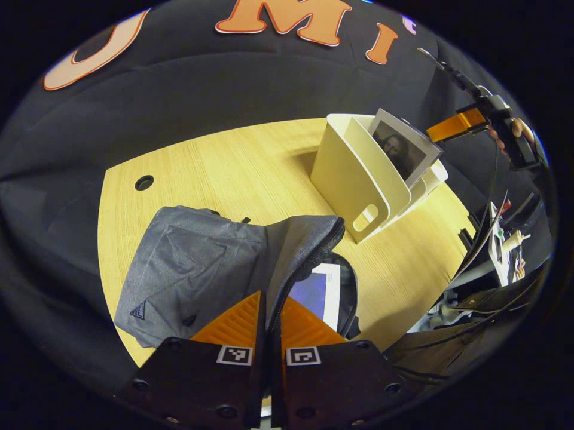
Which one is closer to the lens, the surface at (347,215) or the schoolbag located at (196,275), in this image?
The schoolbag located at (196,275)

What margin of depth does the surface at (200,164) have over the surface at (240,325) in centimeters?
Approximately 37.0 cm

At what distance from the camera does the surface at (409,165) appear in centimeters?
Approximately 33.5 cm

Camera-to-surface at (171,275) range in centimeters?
Approximately 26.4 cm

